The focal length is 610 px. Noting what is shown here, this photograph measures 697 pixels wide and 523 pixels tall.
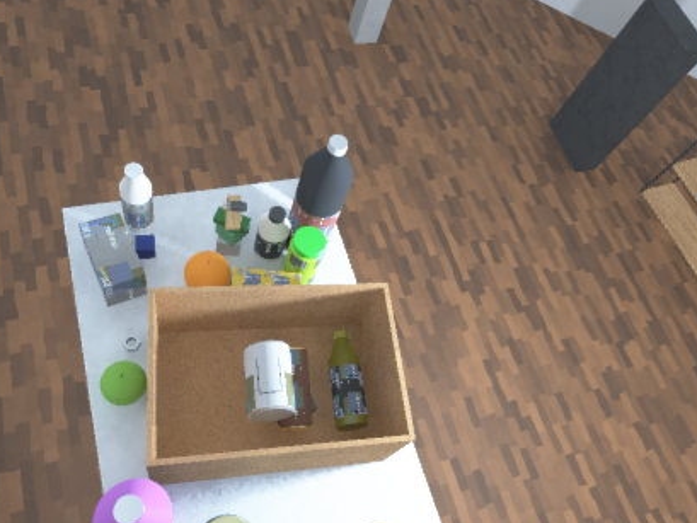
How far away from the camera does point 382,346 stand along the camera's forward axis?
3.389 feet

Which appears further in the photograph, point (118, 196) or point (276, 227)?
point (118, 196)

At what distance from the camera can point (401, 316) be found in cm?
192.2

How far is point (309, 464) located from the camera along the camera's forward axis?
97.8cm

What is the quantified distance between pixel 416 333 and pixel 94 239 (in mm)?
1106

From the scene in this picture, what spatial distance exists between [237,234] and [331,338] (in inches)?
10.12

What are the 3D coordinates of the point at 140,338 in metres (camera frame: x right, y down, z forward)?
(-0.359, 0.132, 1.062)

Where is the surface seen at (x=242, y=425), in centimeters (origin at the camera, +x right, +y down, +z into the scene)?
(-17.8, 27.4, 103.0)

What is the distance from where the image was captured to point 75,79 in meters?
2.055

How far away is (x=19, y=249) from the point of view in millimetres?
1739

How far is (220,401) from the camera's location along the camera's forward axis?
1040 mm

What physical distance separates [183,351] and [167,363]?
0.032 m

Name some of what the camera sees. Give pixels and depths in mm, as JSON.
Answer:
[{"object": "bottle", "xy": [271, 235], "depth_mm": 1102}, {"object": "box", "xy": [113, 259], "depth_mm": 1035}]

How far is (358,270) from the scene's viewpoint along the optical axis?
1.964 m

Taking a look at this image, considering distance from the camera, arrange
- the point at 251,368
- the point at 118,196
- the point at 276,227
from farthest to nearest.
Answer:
the point at 118,196 → the point at 276,227 → the point at 251,368

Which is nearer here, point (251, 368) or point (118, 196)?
point (251, 368)

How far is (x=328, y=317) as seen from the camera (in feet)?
3.650

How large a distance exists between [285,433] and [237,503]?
13.2cm
